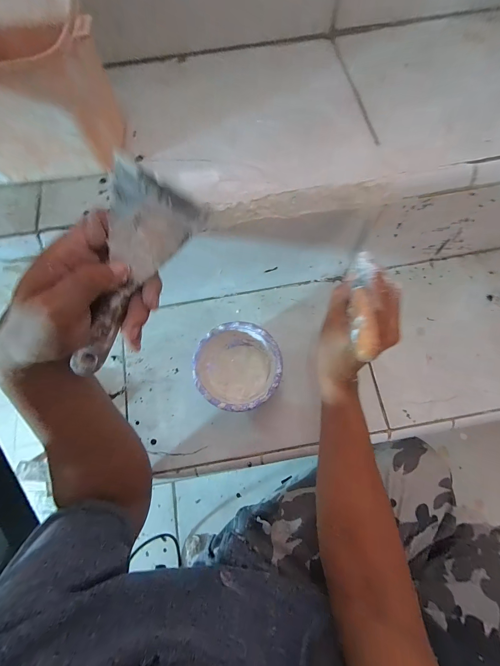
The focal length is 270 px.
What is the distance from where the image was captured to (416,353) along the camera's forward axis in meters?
0.448

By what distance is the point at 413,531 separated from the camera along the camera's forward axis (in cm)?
39.6

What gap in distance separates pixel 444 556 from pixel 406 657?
27.6 cm

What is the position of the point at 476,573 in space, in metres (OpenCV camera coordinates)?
(0.325, 0.344, 0.383)

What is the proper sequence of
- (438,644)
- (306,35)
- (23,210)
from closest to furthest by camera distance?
(23,210), (438,644), (306,35)

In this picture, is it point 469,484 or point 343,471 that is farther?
point 469,484

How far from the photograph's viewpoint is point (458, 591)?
14.77 inches

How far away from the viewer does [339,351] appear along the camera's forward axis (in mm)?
300

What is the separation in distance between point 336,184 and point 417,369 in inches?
12.60

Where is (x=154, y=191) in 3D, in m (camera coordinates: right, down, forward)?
(-0.069, -0.103, 0.194)

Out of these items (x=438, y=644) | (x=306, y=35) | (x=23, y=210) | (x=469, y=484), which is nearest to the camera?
(x=23, y=210)

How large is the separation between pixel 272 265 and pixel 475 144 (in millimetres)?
280

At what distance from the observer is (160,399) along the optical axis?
0.433 m

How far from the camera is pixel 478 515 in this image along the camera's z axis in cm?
52.6

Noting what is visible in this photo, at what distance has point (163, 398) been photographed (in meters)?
0.433

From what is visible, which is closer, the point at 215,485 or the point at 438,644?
the point at 438,644

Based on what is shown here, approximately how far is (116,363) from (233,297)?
229 mm

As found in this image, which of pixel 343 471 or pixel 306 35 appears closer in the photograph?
pixel 343 471

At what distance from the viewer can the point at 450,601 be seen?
37.0cm

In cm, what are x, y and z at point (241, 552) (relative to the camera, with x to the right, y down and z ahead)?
(-1.4, 34.7, 42.3)

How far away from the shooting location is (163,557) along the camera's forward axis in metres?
0.536

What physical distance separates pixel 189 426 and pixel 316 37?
604 mm

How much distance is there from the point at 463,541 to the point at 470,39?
0.748 metres
